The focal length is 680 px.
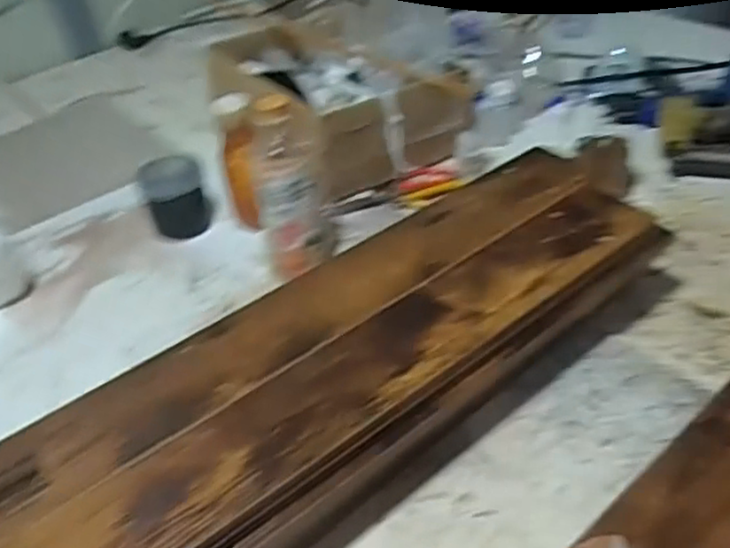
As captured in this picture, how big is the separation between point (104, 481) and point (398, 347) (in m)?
0.233

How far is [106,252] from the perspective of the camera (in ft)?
2.790

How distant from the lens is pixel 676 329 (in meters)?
0.686

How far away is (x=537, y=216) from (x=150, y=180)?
47.5cm

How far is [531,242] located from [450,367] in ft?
0.562

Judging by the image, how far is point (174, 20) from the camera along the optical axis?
144.9 centimetres

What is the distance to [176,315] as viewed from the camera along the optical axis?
73.9cm

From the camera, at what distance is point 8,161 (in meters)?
1.104

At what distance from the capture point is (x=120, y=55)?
4.534 ft

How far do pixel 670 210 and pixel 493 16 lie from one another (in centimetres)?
72.0

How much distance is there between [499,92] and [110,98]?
0.653 meters

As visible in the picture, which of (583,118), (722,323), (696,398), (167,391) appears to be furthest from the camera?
(583,118)

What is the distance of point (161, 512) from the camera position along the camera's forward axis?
43.9cm

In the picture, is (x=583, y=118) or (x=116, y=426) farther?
(x=583, y=118)

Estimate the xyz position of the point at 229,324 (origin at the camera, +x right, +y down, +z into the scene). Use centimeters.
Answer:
(-11.4, 4.3, 57.4)

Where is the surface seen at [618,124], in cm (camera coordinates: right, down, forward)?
(38.1, -22.4, 102.5)

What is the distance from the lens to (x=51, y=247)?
0.856 m

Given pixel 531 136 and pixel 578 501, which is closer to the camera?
pixel 578 501

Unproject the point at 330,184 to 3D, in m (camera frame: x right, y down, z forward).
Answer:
(-0.043, -0.113, 0.867)

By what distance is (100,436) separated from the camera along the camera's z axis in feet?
1.620

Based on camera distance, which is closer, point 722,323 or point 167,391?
point 167,391

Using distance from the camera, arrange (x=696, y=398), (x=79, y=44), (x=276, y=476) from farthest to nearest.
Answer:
(x=79, y=44) > (x=696, y=398) > (x=276, y=476)

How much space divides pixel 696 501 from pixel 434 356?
0.716ft
